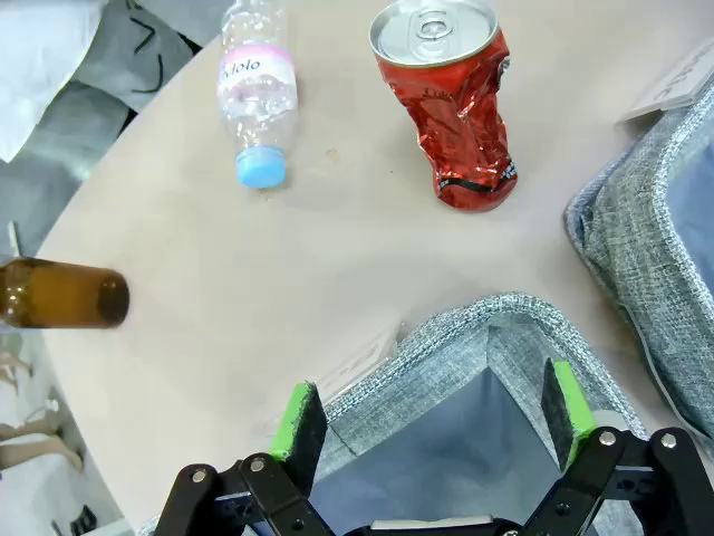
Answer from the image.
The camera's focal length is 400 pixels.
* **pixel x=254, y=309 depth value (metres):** 0.28
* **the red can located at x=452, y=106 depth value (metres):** 0.15
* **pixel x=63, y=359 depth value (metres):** 0.34
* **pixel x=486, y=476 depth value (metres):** 0.22
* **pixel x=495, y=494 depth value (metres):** 0.21
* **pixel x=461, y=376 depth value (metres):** 0.22
